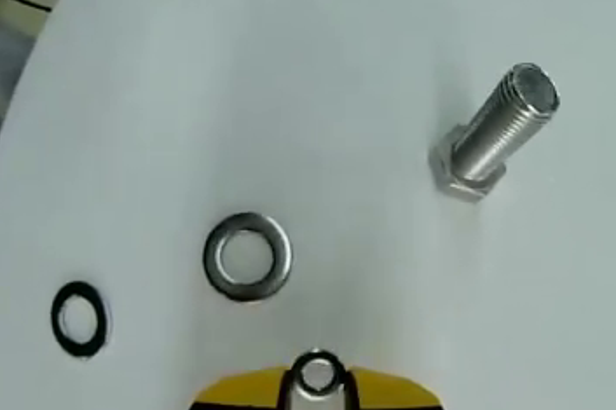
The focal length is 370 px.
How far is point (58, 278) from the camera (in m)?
0.15
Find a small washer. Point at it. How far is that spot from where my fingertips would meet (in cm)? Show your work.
Where the fingertips would meet: at (313, 380), depth ≈ 12.5 cm
Small washer: at (241, 290), depth ≈ 14.1 cm
Ahead = object depth - fingertip depth = 14.1 - 12.5 = 1.6 cm
Right of the fingertips ≈ -2.8 cm
Down from the fingertips ≈ -3.1 cm
Straight-line distance = √(ahead² + right² + down²) = √(1.6² + (-2.8)² + (-3.1)²) = 4.5 cm
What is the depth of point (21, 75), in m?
0.18
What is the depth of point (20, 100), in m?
0.17
